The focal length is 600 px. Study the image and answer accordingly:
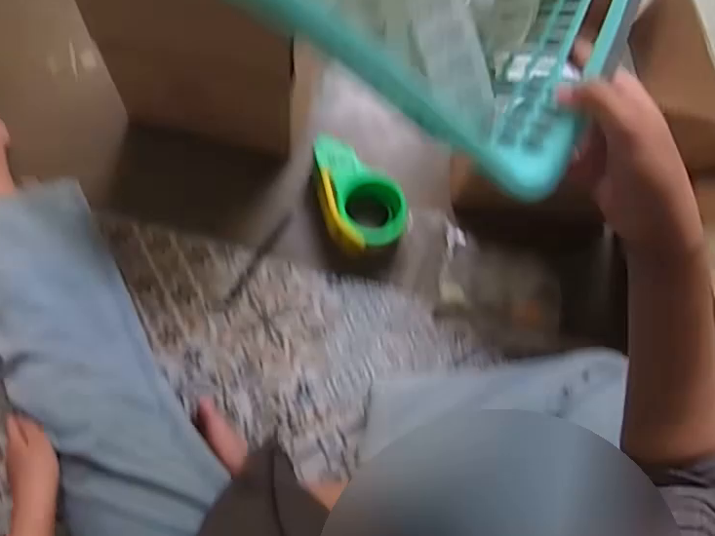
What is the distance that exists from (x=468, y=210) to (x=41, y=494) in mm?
575

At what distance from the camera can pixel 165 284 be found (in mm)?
685

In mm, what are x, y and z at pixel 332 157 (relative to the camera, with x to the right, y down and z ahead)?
(-28, -128, 696)

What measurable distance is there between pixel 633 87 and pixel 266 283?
49.6 centimetres

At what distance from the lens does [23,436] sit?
484mm

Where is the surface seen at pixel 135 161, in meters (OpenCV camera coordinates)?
(-0.285, -0.138, 0.730)

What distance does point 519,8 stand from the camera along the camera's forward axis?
1.186 ft

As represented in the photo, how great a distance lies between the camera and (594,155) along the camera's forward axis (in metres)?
0.334

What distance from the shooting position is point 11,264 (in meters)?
0.574

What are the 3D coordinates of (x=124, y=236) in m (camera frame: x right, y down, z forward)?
(-0.284, -0.038, 0.696)

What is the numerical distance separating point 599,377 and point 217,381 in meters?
0.417

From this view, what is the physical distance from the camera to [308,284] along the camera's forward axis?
28.18 inches

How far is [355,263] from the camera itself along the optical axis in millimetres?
727

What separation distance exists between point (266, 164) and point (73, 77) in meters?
0.318

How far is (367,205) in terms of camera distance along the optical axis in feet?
2.456

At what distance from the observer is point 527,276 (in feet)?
2.373
